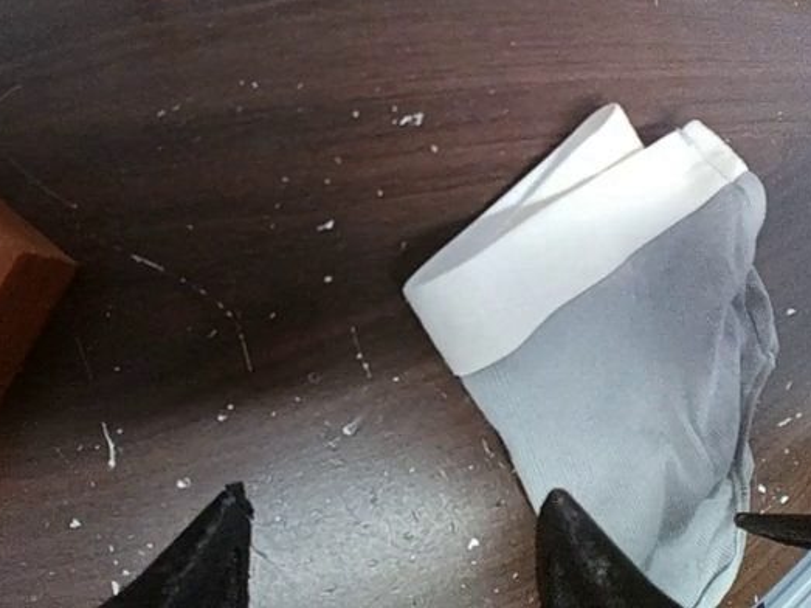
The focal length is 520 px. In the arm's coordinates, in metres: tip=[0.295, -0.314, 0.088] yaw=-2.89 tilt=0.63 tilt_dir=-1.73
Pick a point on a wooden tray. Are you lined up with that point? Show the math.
Wooden tray: pixel (25, 273)
Going straight down, the gripper lands at: (328, 436)
Error right in the picture: about -0.088 m
Error up in the picture: about 0.050 m
Picture right, in the arm's axes = (cos(yaw), sin(yaw)) = (cos(-2.89), sin(-2.89)) = (-0.969, -0.249)
Picture up, in the arm's axes = (-sin(yaw), cos(yaw)) = (0.249, -0.969)
Move = error right * picture right + error up * picture up = -0.088 * (-0.969, -0.249) + 0.050 * (0.249, -0.969) = (0.098, -0.027) m
Target = tip + move = (0.295, -0.314) + (0.098, -0.027) = (0.393, -0.341) m
Distance to move = sqrt(0.098^2 + (-0.027)^2) = 0.102 m
Lined up (within 0.02 m)? 0.102 >= 0.02, so no
